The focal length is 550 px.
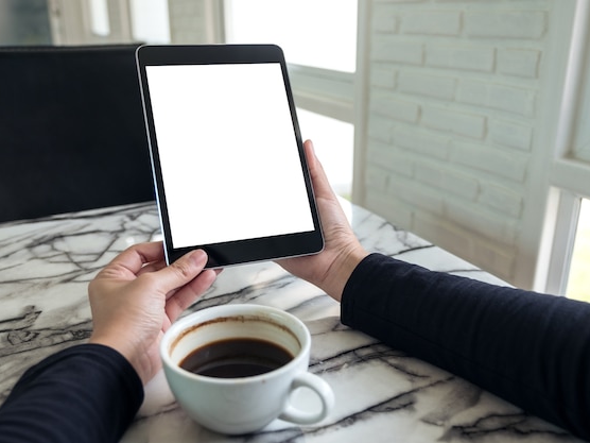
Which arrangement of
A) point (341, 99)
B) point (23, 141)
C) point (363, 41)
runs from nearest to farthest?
1. point (23, 141)
2. point (363, 41)
3. point (341, 99)

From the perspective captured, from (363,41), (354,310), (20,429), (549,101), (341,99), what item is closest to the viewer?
(20,429)

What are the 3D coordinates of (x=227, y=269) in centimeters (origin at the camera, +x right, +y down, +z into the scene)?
(-8, 6, 66)

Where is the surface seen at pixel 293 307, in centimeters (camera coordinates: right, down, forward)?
(0, 9, 57)

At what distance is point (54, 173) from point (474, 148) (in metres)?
0.74

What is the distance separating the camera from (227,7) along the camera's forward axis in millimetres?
1927

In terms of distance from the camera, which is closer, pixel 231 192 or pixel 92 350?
pixel 92 350

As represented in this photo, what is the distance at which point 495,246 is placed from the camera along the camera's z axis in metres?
0.91

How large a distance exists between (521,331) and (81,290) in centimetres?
45

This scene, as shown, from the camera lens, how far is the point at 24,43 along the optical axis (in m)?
3.84

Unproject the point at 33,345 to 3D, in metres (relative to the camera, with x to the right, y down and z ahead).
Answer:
(-0.24, 0.11, 0.50)

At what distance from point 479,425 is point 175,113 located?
0.39 meters

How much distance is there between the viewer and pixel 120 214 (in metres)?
0.84

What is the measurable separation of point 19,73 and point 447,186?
784 millimetres

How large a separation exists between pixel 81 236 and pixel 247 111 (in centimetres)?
34

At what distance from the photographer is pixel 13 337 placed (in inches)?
20.1

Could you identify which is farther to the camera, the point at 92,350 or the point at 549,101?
the point at 549,101

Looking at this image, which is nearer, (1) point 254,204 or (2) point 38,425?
(2) point 38,425

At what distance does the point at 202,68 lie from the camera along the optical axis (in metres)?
0.56

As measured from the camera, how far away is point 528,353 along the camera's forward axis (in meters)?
0.41

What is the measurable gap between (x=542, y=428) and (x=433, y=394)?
80 mm

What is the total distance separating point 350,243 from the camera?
578mm

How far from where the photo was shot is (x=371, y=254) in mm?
541
